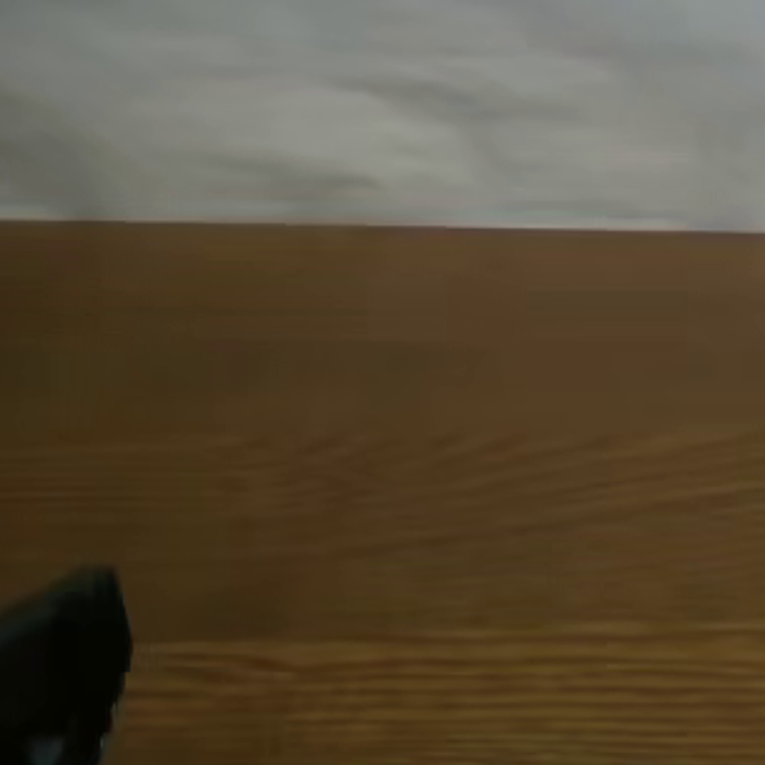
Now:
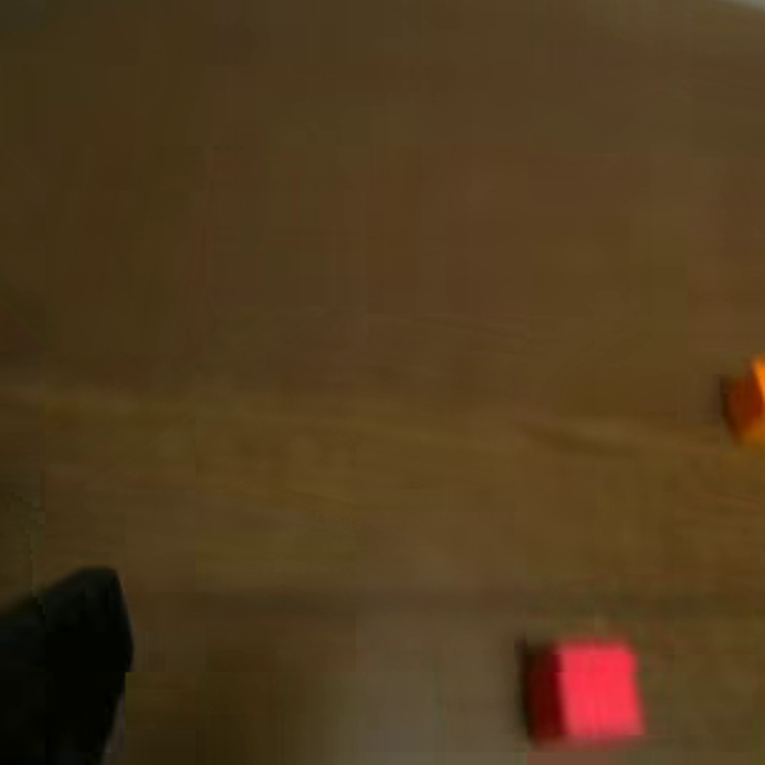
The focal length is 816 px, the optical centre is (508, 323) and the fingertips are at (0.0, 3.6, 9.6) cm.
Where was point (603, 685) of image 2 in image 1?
out of view
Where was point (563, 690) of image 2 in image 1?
out of view
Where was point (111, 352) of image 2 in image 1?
[352, 610]
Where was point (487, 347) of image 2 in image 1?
[710, 562]
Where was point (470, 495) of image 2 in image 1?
[727, 706]
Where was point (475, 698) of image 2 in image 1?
out of view
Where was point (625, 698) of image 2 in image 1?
out of view
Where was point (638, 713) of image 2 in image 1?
out of view
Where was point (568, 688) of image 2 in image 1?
out of view
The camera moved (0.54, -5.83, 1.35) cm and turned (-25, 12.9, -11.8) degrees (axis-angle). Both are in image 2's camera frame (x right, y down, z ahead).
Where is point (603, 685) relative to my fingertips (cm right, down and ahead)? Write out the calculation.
In image 1: out of view, so can't triangulate
Estimated depth ≈ 26.1 cm
Right of the camera = (x - centre x) * depth / focal length = (603 - 508) * 26.1 / 816 = 3.0 cm
Down from the camera = (y - centre y) * depth / focal length = (685 - 323) * 26.1 / 816 = 11.6 cm
Offset = (right, down, depth) - fingertips = (3.0, 11.6, 26.1) - (0.0, 3.6, 9.6) = (3.0, 8.0, 16.5) cm
Between the fingers? no
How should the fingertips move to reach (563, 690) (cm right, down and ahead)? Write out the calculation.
In image 1: out of view, so can't triangulate
Estimated depth ≈ 25.5 cm
Right of the camera = (x - centre x) * depth / focal length = (563 - 508) * 25.5 / 816 = 1.7 cm
Down from the camera = (y - centre y) * depth / focal length = (690 - 323) * 25.5 / 816 = 11.5 cm
Offset = (right, down, depth) - fingertips = (1.7, 11.5, 25.5) - (0.0, 3.6, 9.6) = (1.7, 7.9, 15.9) cm
Between the fingers? no
